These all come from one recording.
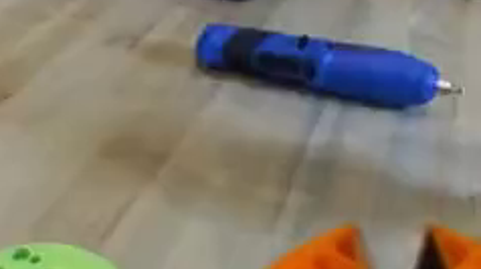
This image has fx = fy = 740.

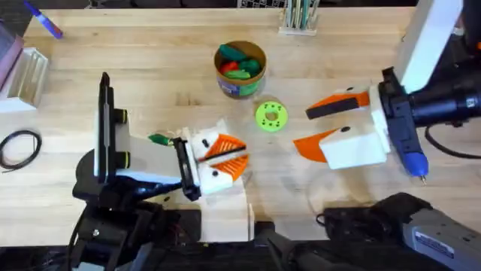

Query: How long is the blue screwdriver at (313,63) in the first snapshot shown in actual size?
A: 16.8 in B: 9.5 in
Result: B
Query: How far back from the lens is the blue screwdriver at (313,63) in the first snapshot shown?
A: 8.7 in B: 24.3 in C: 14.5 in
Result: B
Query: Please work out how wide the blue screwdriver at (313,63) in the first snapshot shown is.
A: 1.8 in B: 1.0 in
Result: A
